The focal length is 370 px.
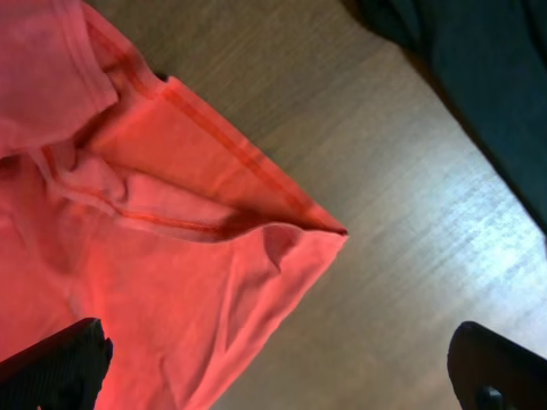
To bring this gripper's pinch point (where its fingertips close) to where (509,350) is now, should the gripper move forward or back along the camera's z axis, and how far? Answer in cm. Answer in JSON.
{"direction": "back", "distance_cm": 2.1}

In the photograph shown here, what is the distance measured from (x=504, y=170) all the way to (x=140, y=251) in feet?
0.894

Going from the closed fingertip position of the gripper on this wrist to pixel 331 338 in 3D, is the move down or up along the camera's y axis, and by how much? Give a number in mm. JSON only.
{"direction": "down", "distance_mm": 72}

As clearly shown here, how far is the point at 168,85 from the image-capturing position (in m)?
0.244

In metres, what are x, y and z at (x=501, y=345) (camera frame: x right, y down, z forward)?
(0.048, 0.029, 0.076)

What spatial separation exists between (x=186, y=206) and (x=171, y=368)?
0.131 m

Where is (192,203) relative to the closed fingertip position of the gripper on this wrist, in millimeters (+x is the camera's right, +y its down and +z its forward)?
(-58, -36, 167)

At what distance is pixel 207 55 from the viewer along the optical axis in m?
0.245

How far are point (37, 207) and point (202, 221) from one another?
11.4 cm

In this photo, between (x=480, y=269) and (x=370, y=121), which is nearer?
(x=370, y=121)

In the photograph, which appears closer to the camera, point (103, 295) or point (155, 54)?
point (155, 54)

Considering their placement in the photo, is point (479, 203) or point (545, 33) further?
point (479, 203)

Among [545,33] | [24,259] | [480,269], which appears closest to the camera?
[545,33]

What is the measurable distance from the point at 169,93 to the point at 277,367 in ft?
0.726

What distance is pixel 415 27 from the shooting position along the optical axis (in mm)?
234

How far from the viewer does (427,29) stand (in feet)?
0.760

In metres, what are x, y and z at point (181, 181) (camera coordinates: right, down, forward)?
(-0.064, -0.016, 0.260)

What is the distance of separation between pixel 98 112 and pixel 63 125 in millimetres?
23

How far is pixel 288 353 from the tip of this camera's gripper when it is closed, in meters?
0.215

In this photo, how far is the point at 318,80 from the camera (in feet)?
0.825

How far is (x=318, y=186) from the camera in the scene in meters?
0.266

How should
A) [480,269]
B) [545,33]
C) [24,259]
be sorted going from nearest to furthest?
[545,33], [24,259], [480,269]

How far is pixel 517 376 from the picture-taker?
6.9 centimetres

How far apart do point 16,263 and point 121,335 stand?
0.091m

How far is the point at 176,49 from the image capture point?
0.243 metres

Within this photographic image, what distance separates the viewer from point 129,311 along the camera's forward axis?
0.910 feet

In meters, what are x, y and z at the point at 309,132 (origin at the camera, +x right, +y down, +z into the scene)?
(0.025, -0.051, 0.258)
